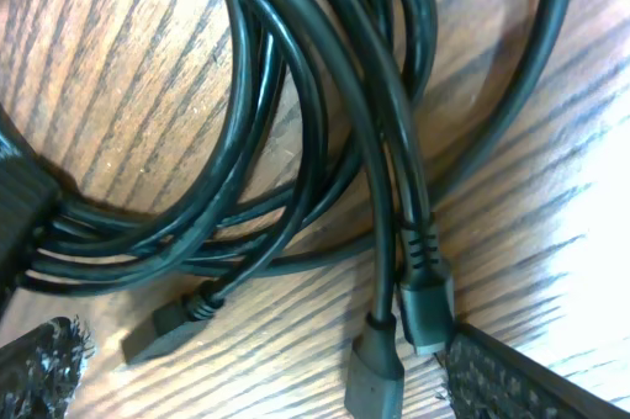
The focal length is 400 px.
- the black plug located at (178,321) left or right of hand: Left.
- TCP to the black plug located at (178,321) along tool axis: 19 mm.
